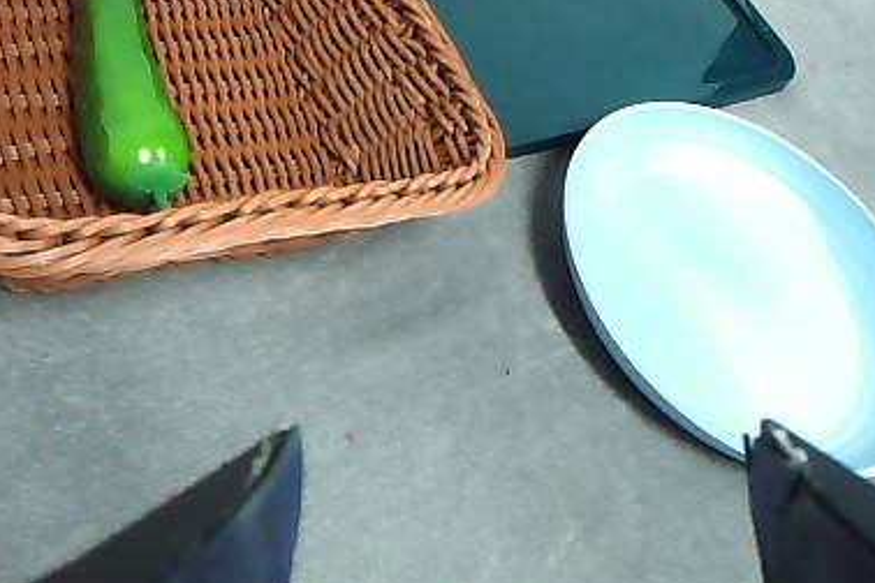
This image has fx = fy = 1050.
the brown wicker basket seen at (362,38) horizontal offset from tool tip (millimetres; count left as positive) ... 66
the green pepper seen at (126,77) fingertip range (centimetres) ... 27
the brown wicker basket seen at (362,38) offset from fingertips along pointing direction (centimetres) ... 30
